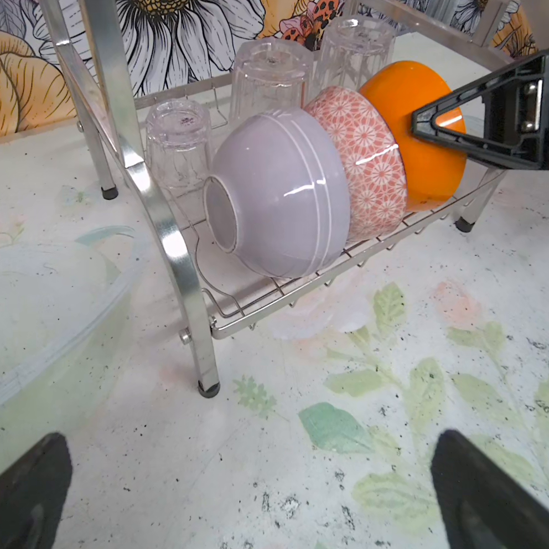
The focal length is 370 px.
In this picture, how far from the camera is the white bowl seen at column 276, row 187? [millimeters] Write numbers in words. Answer: two hundred twenty-one millimetres
What's the 3D distance the orange patterned bowl seen at column 357, row 129 to the white bowl seen at column 276, row 187? [millimeters] Write numbers in words. Answer: seventy-one millimetres
Is the breadth of the white bowl seen at column 276, row 187 smaller than 41 millimetres? Answer: no
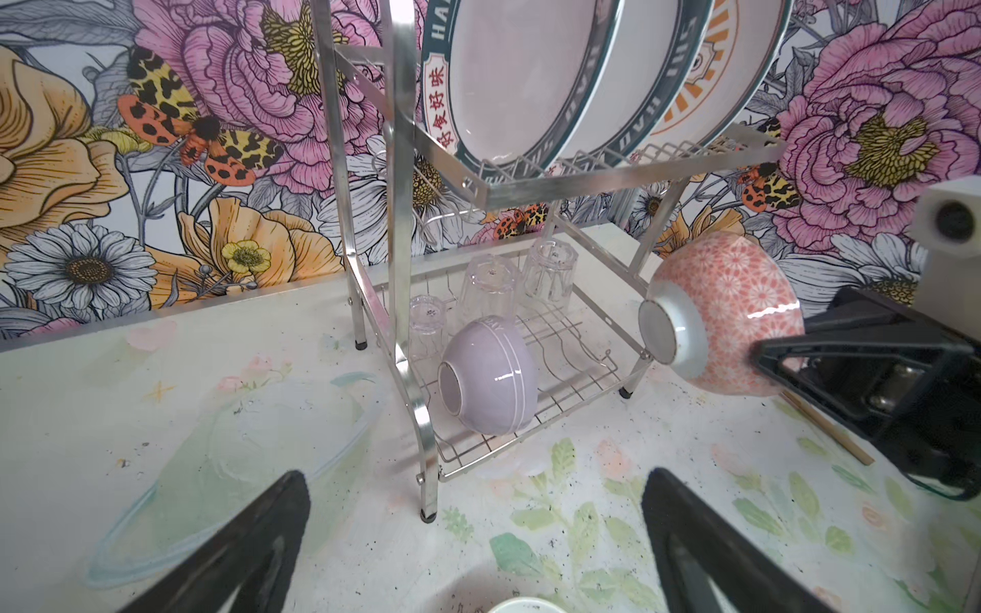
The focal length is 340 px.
In this picture, how far from the camera is the orange patterned bowl seen at column 720, row 303? [millimeters] Write numbers in words. Answer: two hundred nineteen millimetres
What's the 3D distance the orange patterned bowl seen at column 720, row 303 to the dish rack seen at column 584, row 369? [millimeters] Write numbers in words. Answer: three hundred fourteen millimetres
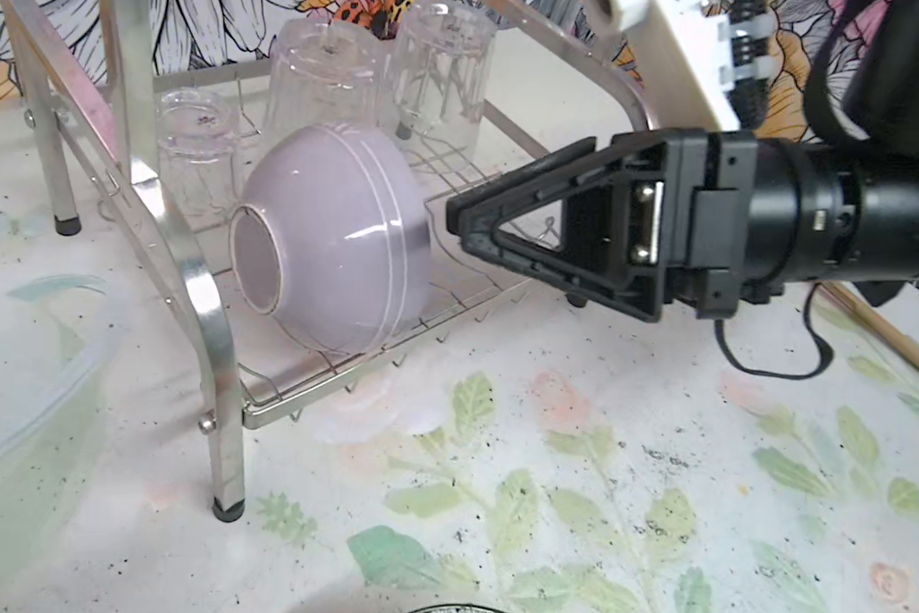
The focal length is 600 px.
In this picture, how far from the camera is the dish rack seen at column 117, row 133? [millimeters] Write numbers in words. Answer: two hundred twenty millimetres
What's the 3D distance the white bowl seen at column 331, row 219 to the dish rack seen at column 117, row 133? [millimeters] Write numbers in words. Answer: ninety millimetres
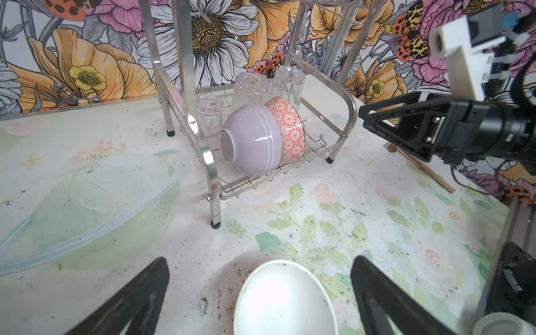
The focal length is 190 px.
In this picture, how far from the camera is the orange patterned bowl seen at column 291, row 126? [millimeters] Write numbers in words. Answer: two hundred ninety-five millimetres
What's the 3D distance the white bowl seen at column 250, row 135 to the orange patterned bowl seen at column 291, row 126? [millimeters] Write numbers in words. Answer: seventy-one millimetres
